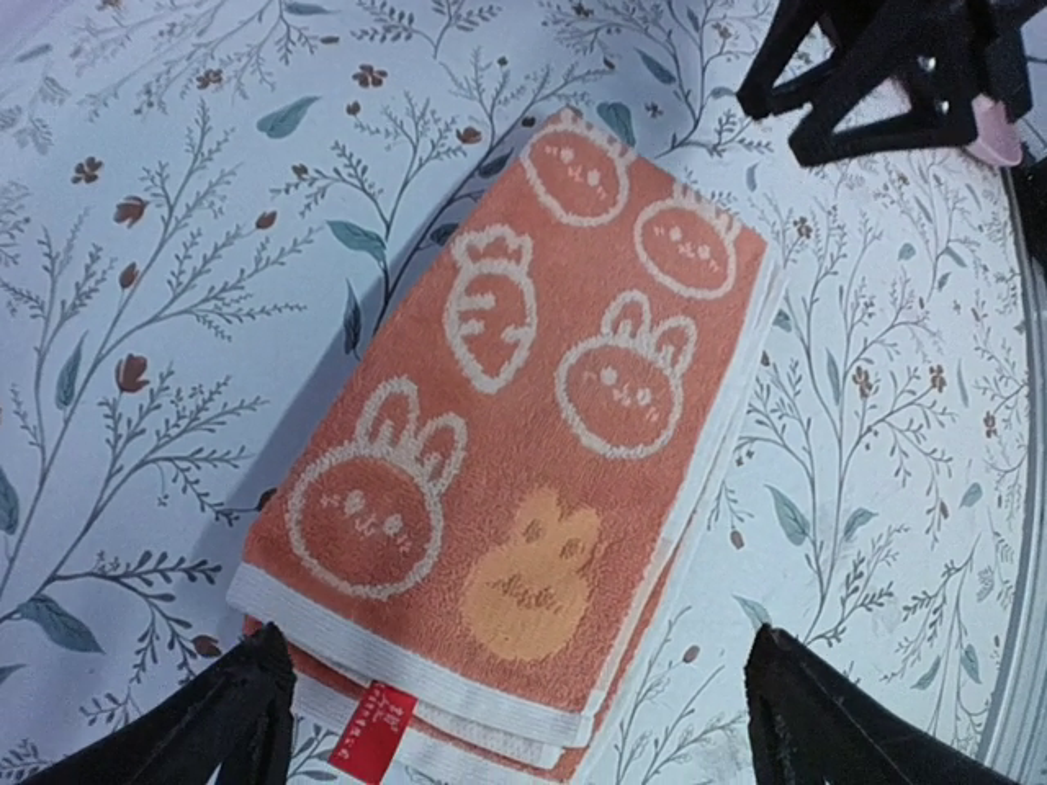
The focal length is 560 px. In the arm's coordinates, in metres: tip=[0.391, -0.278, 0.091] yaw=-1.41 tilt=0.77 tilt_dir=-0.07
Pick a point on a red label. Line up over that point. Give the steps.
Red label: at (373, 731)
Where the gripper would land: (467, 618)
Offset right in the picture ≈ -0.030 m
Offset up in the picture ≈ -0.035 m
Picture right, in the arm's axes = (cos(yaw), sin(yaw)) = (cos(-1.41), sin(-1.41)) = (0.160, -0.987)
Picture up, in the arm's axes = (-sin(yaw), cos(yaw)) = (0.987, 0.160)
Move = offset right · picture right + offset up · picture up = -0.030 · (0.160, -0.987) + (-0.035) · (0.987, 0.160) = (-0.039, 0.024) m
New position = tip + move = (0.391, -0.278) + (-0.039, 0.024) = (0.352, -0.254) m
Length of the move = √((-0.039)² + 0.024²) = 0.046 m
Lined up before moving (within 0.02 m)? 0.046 ≥ 0.02, so no
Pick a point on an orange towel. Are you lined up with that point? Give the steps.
Orange towel: at (524, 409)
Where the gripper would land: (467, 618)
Offset right in the picture ≈ 0.018 m
Offset up in the picture ≈ 0.070 m
Picture right, in the arm's axes = (cos(yaw), sin(yaw)) = (cos(-1.41), sin(-1.41)) = (0.160, -0.987)
Picture up, in the arm's axes = (-sin(yaw), cos(yaw)) = (0.987, 0.160)
Move = offset right · picture right + offset up · picture up = 0.018 · (0.160, -0.987) + 0.070 · (0.987, 0.160) = (0.072, -0.007) m
New position = tip + move = (0.391, -0.278) + (0.072, -0.007) = (0.463, -0.285) m
Length of the move = √(0.072² + (-0.007)²) = 0.072 m
Lined up (within 0.02 m)? 0.072 ≥ 0.02, so no
